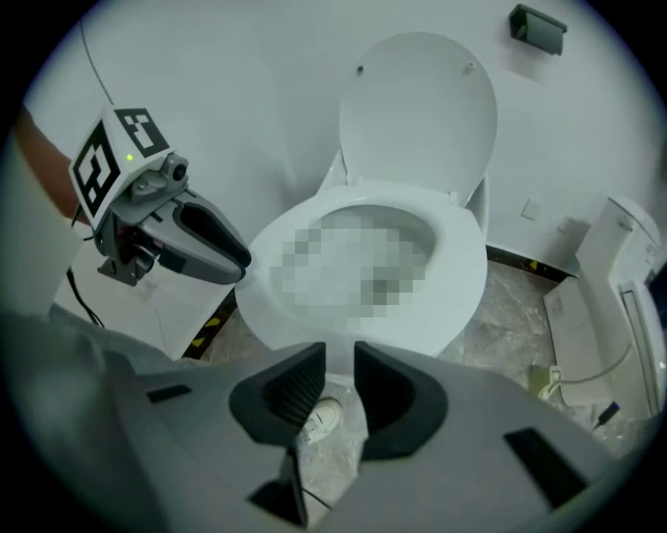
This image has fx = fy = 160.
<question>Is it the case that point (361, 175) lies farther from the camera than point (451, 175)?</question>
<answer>yes</answer>
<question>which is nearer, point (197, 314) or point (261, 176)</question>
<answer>point (197, 314)</answer>
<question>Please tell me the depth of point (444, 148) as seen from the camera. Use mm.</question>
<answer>258 millimeters</answer>
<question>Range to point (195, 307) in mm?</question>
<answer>513 millimeters</answer>
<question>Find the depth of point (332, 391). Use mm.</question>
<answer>458 millimeters</answer>
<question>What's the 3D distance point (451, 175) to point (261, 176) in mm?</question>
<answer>819 millimeters</answer>
